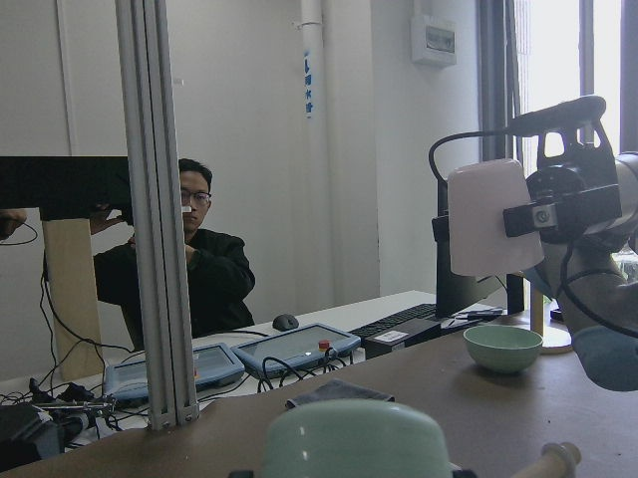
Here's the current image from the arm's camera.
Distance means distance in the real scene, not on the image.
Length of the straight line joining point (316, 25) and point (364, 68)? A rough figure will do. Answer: Best guess: 43cm.
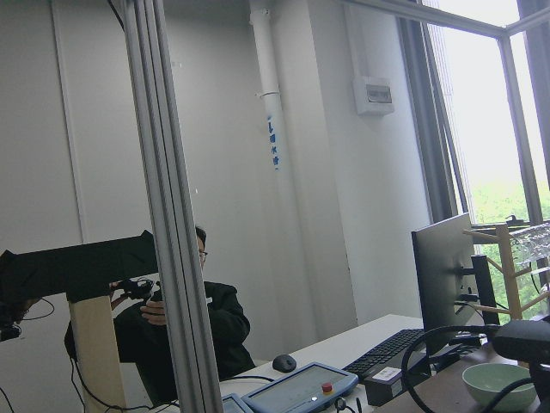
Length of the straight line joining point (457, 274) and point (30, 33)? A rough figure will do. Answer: Best guess: 253cm.
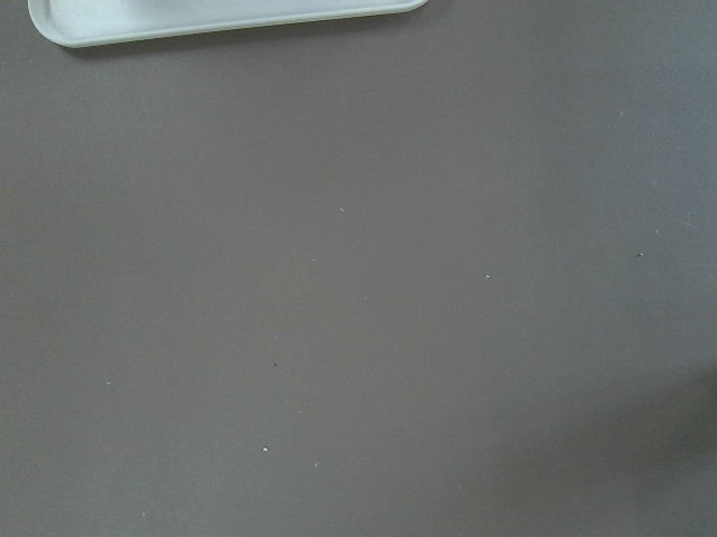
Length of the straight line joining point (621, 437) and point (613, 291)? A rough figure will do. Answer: Best guess: 10cm.
